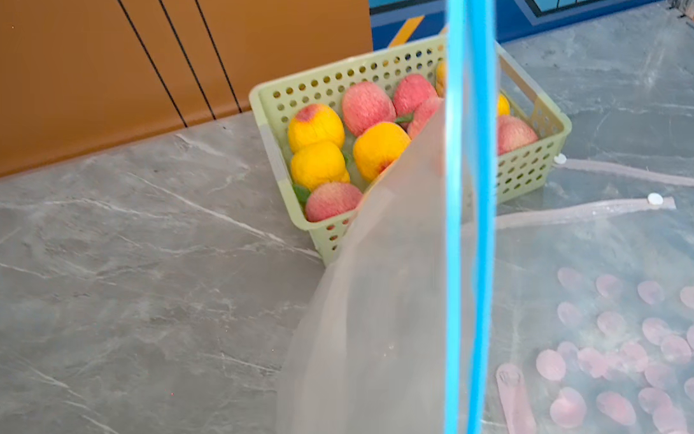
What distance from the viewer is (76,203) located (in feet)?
1.841

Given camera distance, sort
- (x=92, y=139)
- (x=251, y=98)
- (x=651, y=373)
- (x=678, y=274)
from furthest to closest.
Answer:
(x=92, y=139) > (x=251, y=98) > (x=678, y=274) > (x=651, y=373)

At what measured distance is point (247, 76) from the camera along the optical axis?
24.68 inches

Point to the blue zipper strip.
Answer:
[463, 201]

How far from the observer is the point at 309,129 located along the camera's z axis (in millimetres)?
502

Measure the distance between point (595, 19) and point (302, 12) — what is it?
494mm

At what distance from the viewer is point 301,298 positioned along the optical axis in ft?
1.436

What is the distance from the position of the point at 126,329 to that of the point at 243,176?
0.640ft

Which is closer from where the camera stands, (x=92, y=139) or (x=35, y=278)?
(x=35, y=278)

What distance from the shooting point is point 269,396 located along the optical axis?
0.384 metres

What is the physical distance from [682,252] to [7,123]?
2.521ft

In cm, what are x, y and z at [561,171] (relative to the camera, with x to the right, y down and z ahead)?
(26.0, -5.2, 48.1)

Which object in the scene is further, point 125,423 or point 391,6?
point 391,6

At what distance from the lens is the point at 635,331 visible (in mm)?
352

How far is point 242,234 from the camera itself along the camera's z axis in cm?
49.9

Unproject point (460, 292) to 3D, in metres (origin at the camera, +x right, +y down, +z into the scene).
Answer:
(0.018, 0.011, 0.065)

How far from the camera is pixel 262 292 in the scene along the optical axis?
1.475 ft

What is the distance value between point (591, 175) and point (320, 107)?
329 millimetres
